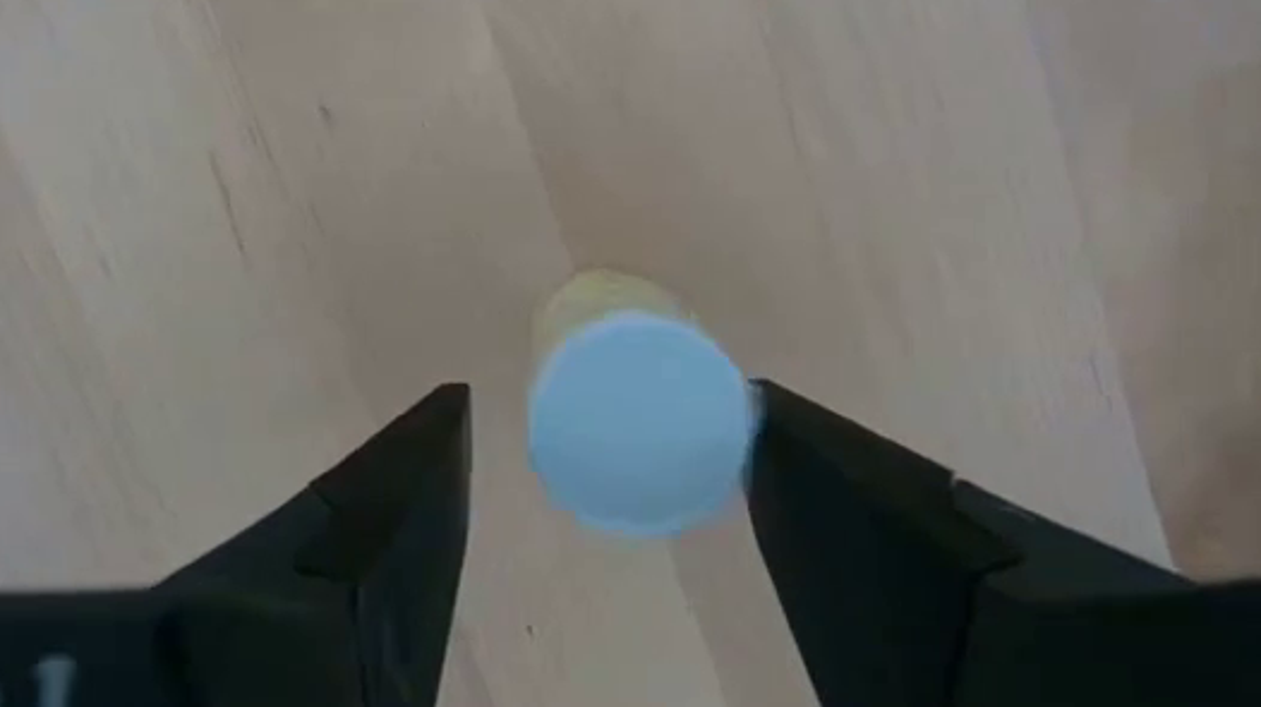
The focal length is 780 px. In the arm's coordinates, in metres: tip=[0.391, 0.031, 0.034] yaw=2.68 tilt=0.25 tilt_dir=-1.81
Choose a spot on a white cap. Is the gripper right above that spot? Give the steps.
White cap: at (641, 401)
Spot straight below the gripper: (611, 409)
Error right in the picture ≈ 0.003 m
Error up in the picture ≈ 0.008 m
Picture right, in the arm's axes = (cos(yaw), sin(yaw)) = (cos(2.68), sin(2.68)) = (-0.895, 0.445)
Picture up, in the arm's axes = (-sin(yaw), cos(yaw)) = (-0.445, -0.895)
Move = error right · picture right + error up · picture up = 0.003 · (-0.895, 0.445) + 0.008 · (-0.445, -0.895) = (-0.006, -0.006) m
Goal = tip + move = (0.391, 0.031) + (-0.006, -0.006) = (0.385, 0.025) m
Length of the move = √((-0.006)² + (-0.006)²) = 0.008 m
Lined up (within 0.02 m)? 0.008 < 0.02, so yes
